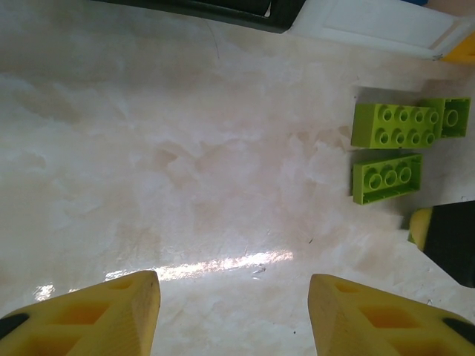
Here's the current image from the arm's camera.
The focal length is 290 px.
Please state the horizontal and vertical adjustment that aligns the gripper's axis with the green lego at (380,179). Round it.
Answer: Move the gripper 4 inches to the right and 1 inch down.
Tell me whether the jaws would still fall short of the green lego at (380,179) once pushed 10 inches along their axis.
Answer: No.
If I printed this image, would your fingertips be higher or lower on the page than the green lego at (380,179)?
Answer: In the image, the fingertips appear lower than the green lego at (380,179).
